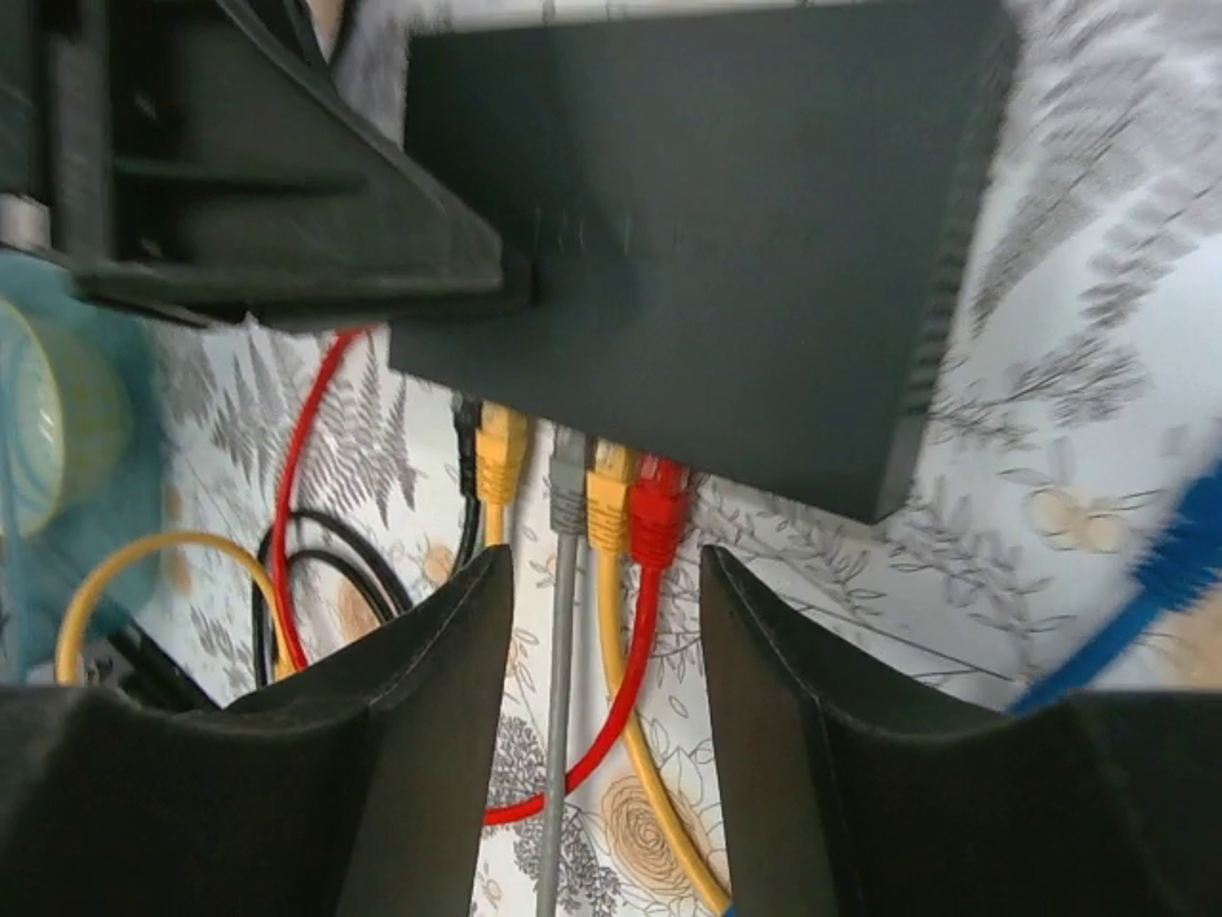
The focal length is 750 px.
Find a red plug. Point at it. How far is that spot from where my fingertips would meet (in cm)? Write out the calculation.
Where the fingertips would meet: at (604, 563), depth ≈ 14.9 cm
Red plug: at (659, 488), depth ≈ 19.3 cm
Ahead = object depth - fingertip depth = 19.3 - 14.9 = 4.4 cm
Right of the fingertips ≈ 1.4 cm
Down from the fingertips ≈ -1.4 cm
Distance = √(ahead² + right² + down²) = √(4.4² + 1.4² + (-1.4)²) = 4.8 cm
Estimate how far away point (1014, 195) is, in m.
0.150
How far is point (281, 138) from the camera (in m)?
0.162
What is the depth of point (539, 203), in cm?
19.1
